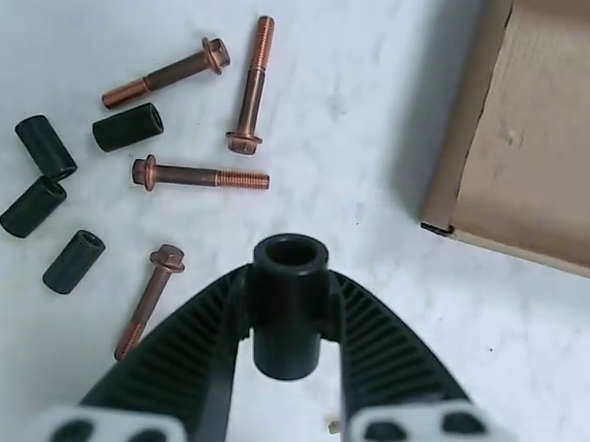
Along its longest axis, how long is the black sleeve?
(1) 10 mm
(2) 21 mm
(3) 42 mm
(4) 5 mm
(3)
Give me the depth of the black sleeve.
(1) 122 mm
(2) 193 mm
(1)
